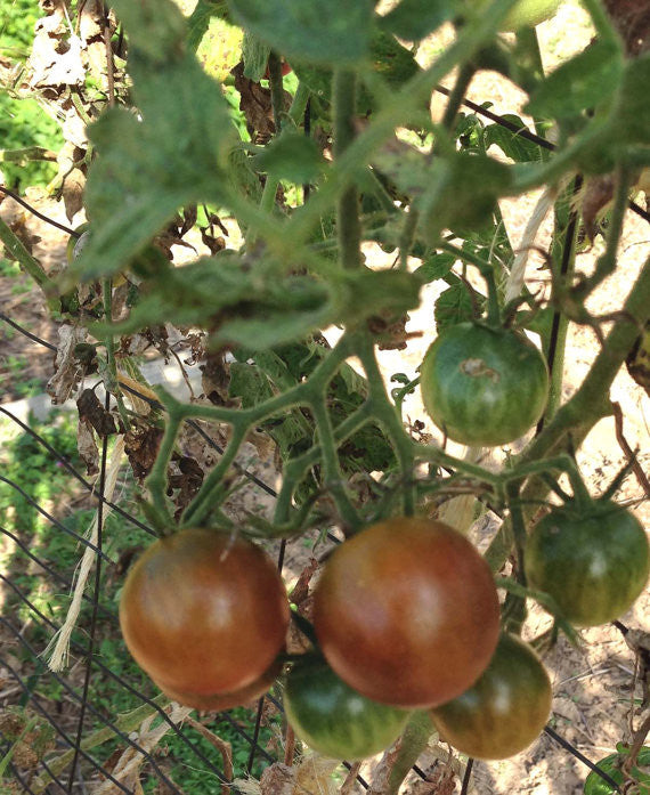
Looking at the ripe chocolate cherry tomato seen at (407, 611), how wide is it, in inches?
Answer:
1.2 inches
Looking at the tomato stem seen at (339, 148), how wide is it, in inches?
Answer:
0.2 inches
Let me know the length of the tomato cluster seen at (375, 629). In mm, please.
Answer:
90 millimetres
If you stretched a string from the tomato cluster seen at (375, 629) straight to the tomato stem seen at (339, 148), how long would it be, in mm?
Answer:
81 millimetres
